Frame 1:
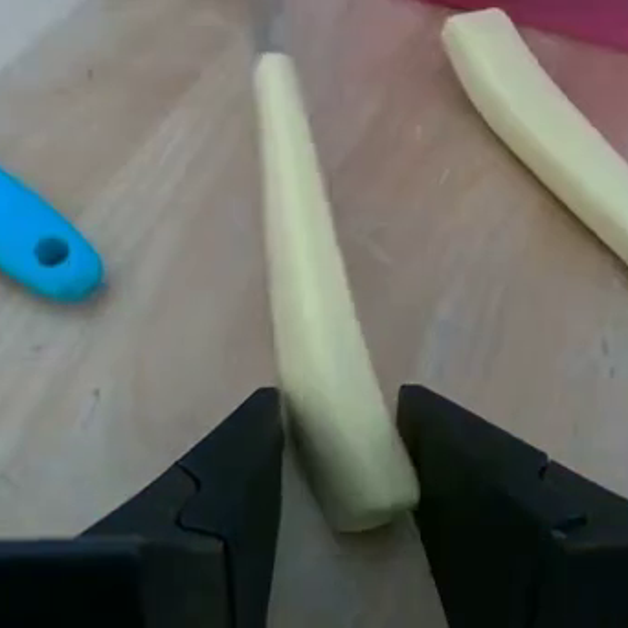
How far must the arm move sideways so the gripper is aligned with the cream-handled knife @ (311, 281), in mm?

left by 4 millimetres

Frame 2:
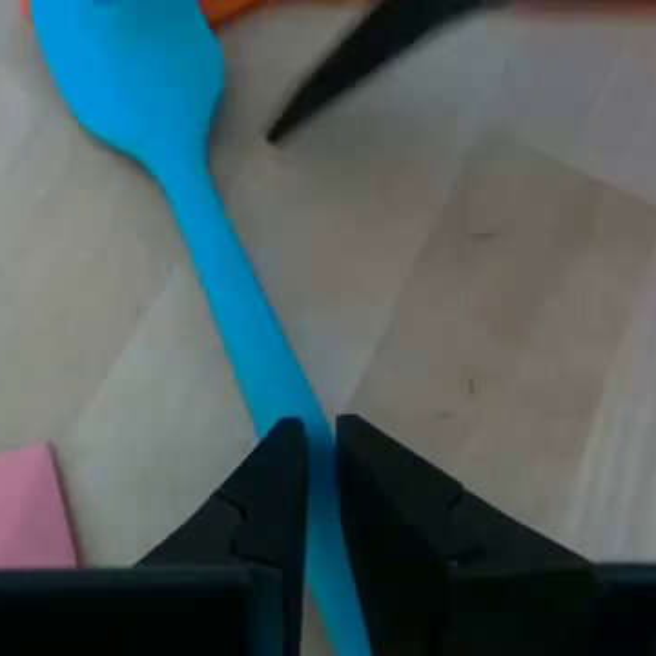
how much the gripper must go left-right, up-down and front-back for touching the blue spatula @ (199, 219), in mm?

left by 22 millimetres, up by 36 millimetres and forward by 25 millimetres

